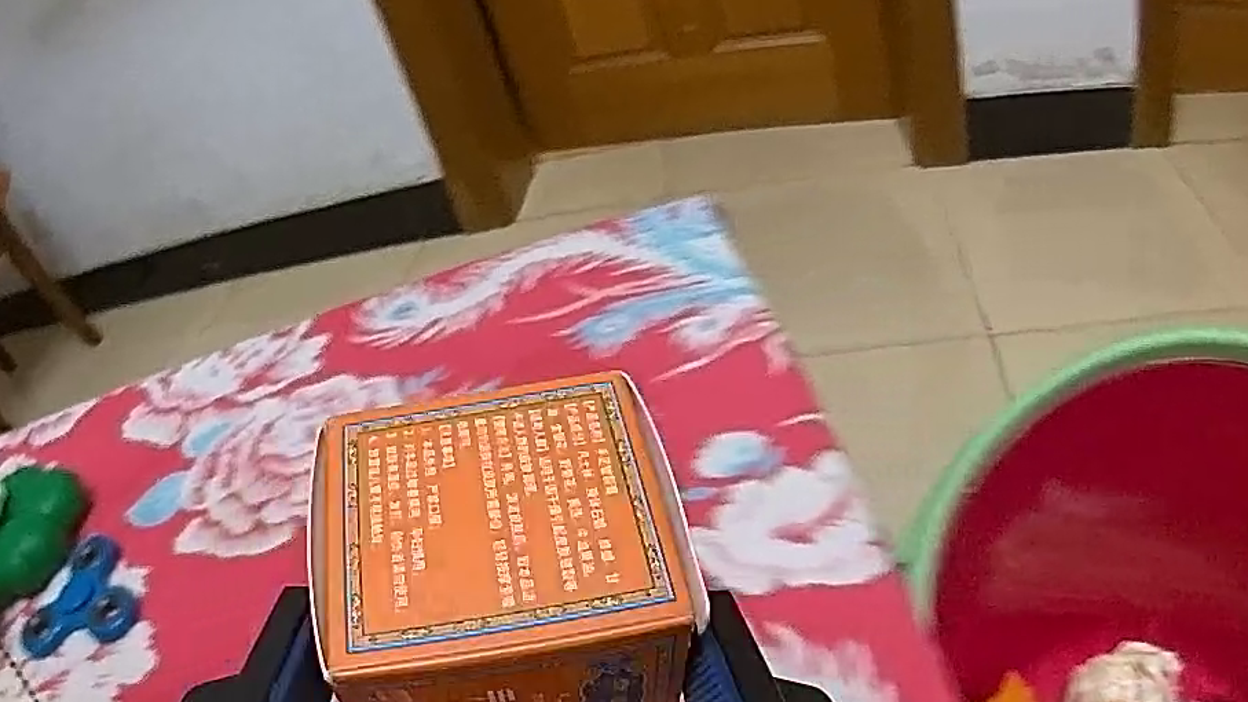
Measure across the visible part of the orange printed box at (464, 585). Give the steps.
Physical span ≈ 4.8 cm
Edge pixels: (315, 610), (690, 549)
Span in pixels = sqrt((690 - 315)^2 + (610 - 549)^2) = 380 px
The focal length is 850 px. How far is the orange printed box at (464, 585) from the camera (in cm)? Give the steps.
Distance from the camera = focal length * physical span / span in pixels = 850 * 4.8 / 380 = 10.7 cm
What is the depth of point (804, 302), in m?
1.229
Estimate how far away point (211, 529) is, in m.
0.373
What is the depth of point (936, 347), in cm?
107.3
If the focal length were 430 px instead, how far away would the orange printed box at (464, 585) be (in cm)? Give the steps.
Distance from the camera = focal length * physical span / span in pixels = 430 * 4.8 / 380 = 5.4 cm
